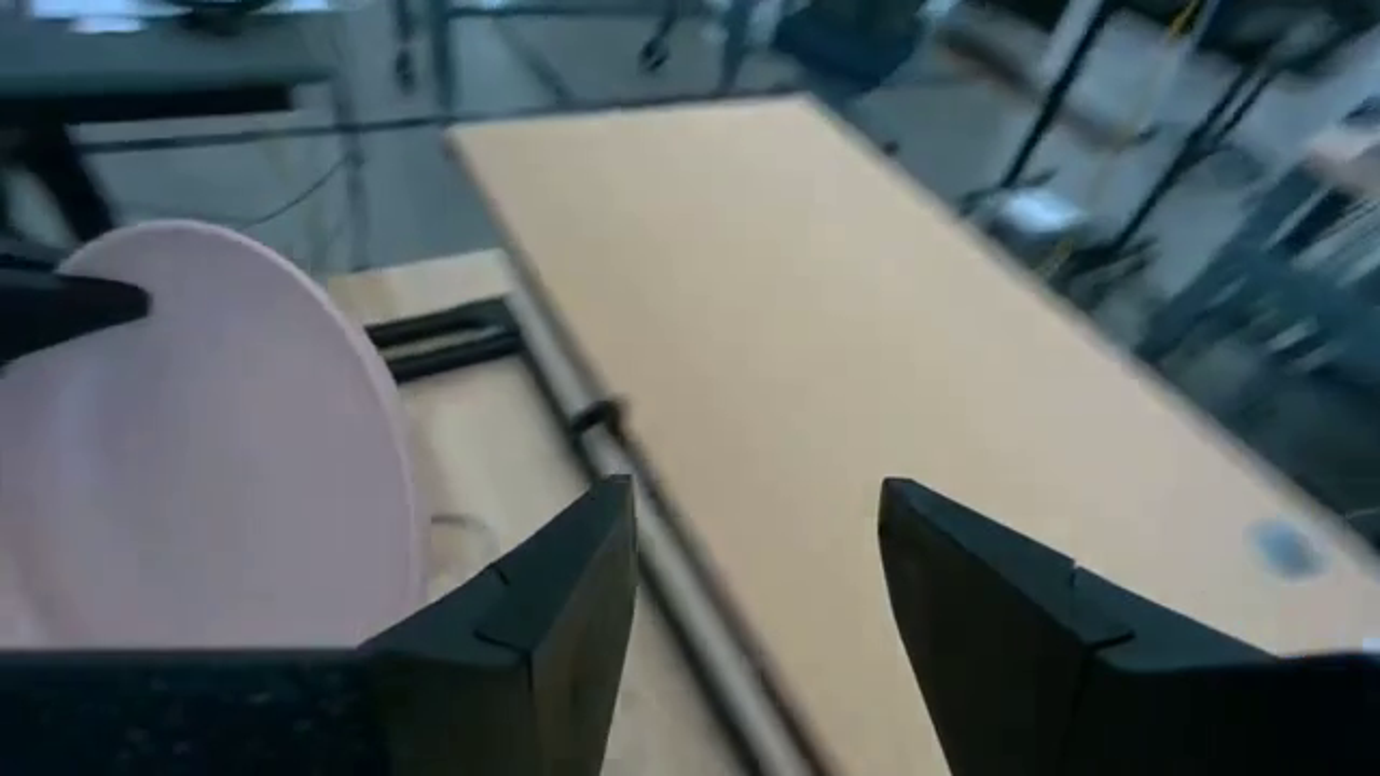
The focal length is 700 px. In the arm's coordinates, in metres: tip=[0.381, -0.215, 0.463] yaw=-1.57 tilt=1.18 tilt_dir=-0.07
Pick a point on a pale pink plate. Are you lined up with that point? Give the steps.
Pale pink plate: at (212, 520)
Going straight down, the gripper lands: below the image
Gap right in the image: about -0.168 m
Gap up in the image: about 0.089 m
Image right, in the arm's axes = (cos(yaw), sin(yaw)) = (cos(-1.57), sin(-1.57)) = (0.001, -1.000)
Image up, in the arm's axes = (-sin(yaw), cos(yaw)) = (1.000, 0.001)
Move = gap right * image right + gap up * image up = -0.168 * (0.001, -1.000) + 0.089 * (1.000, 0.001) = (0.089, 0.168) m
Goal = tip + move = (0.381, -0.215) + (0.089, 0.168) = (0.470, -0.047) m
Length of the move = sqrt(0.089^2 + 0.168^2) = 0.190 m
Lined up (within 0.02 m)? 0.190 >= 0.02, so no
